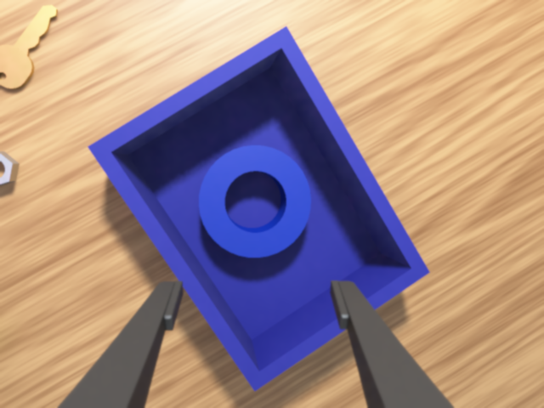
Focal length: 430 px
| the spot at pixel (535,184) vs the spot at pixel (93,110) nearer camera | spot at pixel (93,110) |
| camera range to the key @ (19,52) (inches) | 8.7 |
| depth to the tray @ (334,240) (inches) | 9.9 |
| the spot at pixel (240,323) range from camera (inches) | 9.7 |
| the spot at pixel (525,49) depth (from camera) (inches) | 10.3 |
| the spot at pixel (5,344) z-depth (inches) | 9.2 |
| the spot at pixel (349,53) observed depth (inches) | 9.7 |
